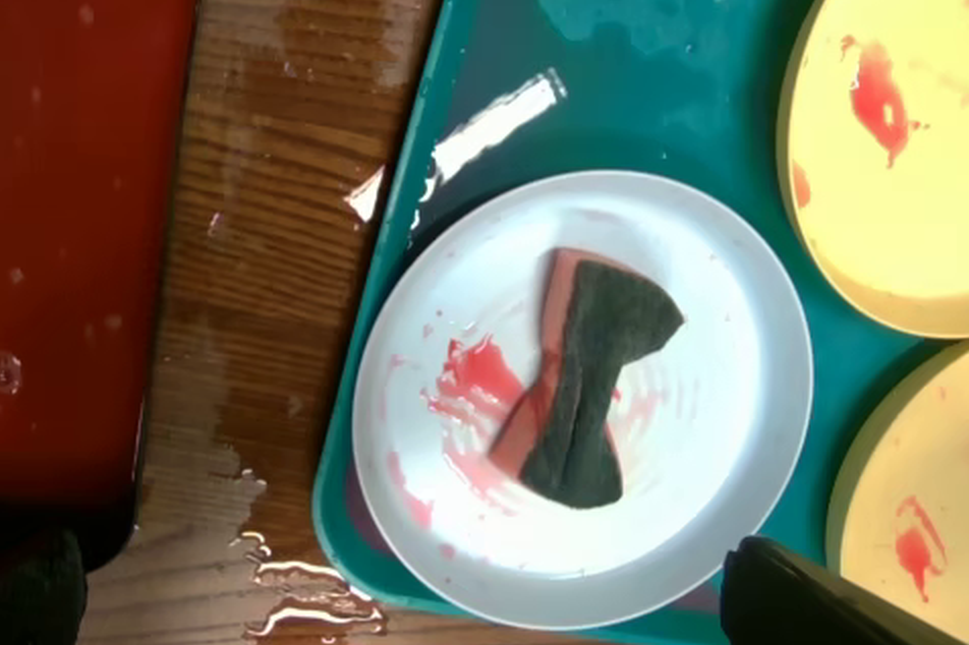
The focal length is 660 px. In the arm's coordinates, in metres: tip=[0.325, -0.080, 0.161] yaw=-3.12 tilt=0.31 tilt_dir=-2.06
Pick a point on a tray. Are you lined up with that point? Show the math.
Tray: pixel (603, 66)
Going straight down, the gripper lands at: (334, 339)
Offset right in the image ≈ 0.102 m
Offset up in the image ≈ 0.105 m
Image right, in the arm's axes = (cos(yaw), sin(yaw)) = (cos(-3.12), sin(-3.12)) = (-1.000, -0.022)
Image up, in the arm's axes = (-sin(yaw), cos(yaw)) = (0.022, -1.000)
Move = offset right × image right + offset up × image up = 0.102 × (-1.000, -0.022) + 0.105 × (0.022, -1.000) = (-0.100, -0.107) m
Target = tip + move = (0.325, -0.080) + (-0.100, -0.107) = (0.225, -0.187) m
Distance to move = √((-0.100)² + (-0.107)²) = 0.146 m
Lined up (within 0.02 m)? 0.146 ≥ 0.02, so no
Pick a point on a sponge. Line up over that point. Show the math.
Sponge: pixel (613, 318)
Going straight down, the gripper lands at: (334, 339)
Offset right in the image ≈ 0.103 m
Offset up in the image ≈ 0.012 m
Image right, in the arm's axes = (cos(yaw), sin(yaw)) = (cos(-3.12), sin(-3.12)) = (-1.000, -0.022)
Image up, in the arm's axes = (-sin(yaw), cos(yaw)) = (0.022, -1.000)
Move = offset right × image right + offset up × image up = 0.103 × (-1.000, -0.022) + 0.012 × (0.022, -1.000) = (-0.103, -0.014) m
Target = tip + move = (0.325, -0.080) + (-0.103, -0.014) = (0.222, -0.094) m
Distance to move = √((-0.103)² + (-0.014)²) = 0.104 m
Already lined up (within 0.02 m)? 0.104 ≥ 0.02, so no
